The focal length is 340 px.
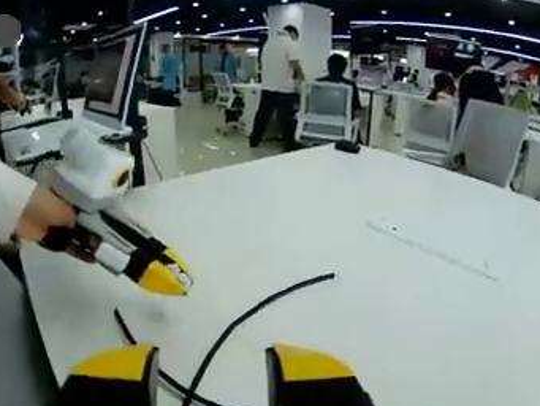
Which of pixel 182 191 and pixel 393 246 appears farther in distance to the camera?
pixel 182 191

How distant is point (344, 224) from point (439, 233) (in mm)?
201

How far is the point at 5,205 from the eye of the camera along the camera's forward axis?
0.249 meters

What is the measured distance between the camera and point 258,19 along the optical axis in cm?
566.6

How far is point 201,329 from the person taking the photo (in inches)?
14.17

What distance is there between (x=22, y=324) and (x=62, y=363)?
10.0cm

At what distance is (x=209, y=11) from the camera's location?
5316 mm

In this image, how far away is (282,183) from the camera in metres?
0.839

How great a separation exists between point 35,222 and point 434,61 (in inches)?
137.58

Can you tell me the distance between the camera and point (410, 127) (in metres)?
2.551

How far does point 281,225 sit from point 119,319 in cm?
34.5

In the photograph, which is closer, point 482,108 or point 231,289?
point 231,289

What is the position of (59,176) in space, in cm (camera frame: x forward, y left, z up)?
(28.5, 20.8, 2.6)

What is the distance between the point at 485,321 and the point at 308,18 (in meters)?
6.662

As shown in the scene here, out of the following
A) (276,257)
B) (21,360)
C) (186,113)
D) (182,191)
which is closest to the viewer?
(21,360)

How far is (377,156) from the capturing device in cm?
115.1

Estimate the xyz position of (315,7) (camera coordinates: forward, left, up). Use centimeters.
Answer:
(584.0, -105.4, 388.1)

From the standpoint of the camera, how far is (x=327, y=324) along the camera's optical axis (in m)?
0.380

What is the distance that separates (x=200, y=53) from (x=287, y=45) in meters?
2.647

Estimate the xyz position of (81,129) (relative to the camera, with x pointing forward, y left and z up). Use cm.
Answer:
(28.2, 18.2, 7.3)

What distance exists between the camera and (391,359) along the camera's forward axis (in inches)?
12.82

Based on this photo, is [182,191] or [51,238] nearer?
[51,238]

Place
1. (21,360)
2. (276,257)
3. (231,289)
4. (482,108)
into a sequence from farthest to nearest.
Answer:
1. (482,108)
2. (276,257)
3. (231,289)
4. (21,360)
